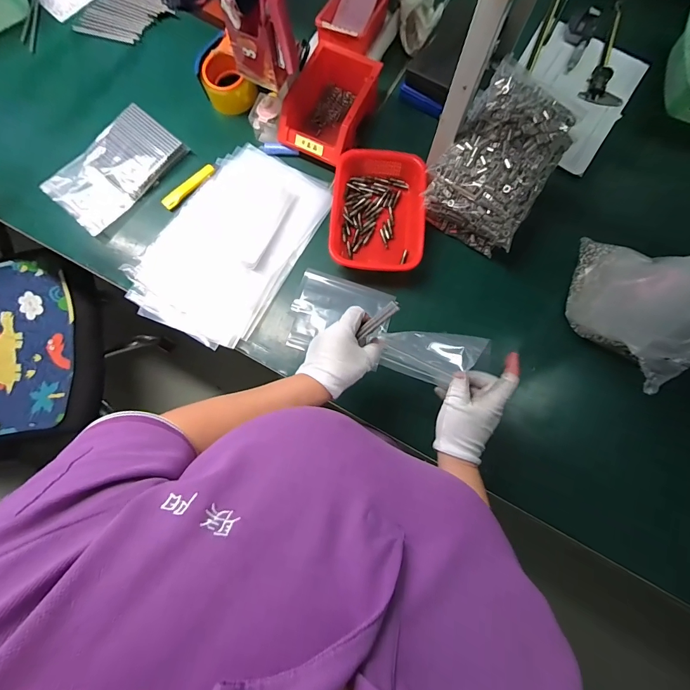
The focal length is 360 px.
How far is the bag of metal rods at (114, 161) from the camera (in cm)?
67.2
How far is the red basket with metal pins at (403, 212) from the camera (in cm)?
62.8
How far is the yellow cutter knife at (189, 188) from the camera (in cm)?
66.8
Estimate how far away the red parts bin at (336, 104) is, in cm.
64.8
